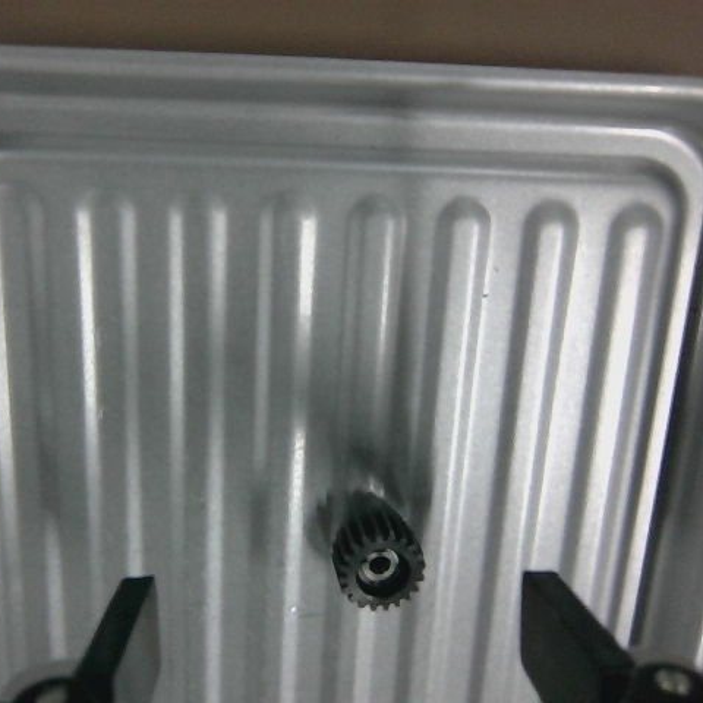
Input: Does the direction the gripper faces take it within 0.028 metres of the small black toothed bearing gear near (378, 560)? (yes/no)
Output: yes
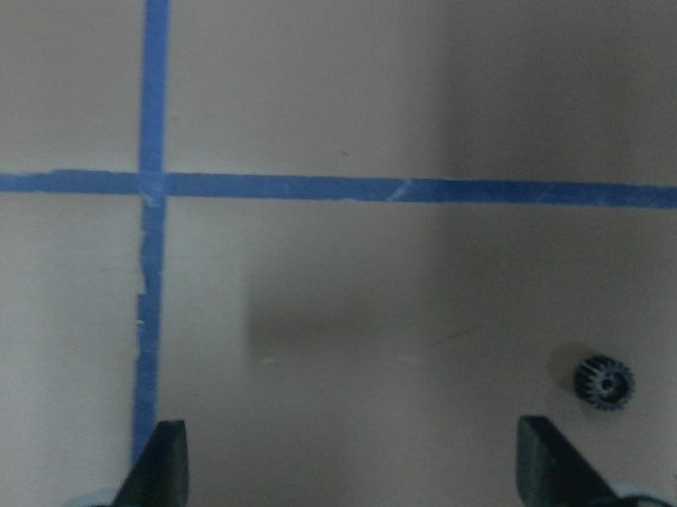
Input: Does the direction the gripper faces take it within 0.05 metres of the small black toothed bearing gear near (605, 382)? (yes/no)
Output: no
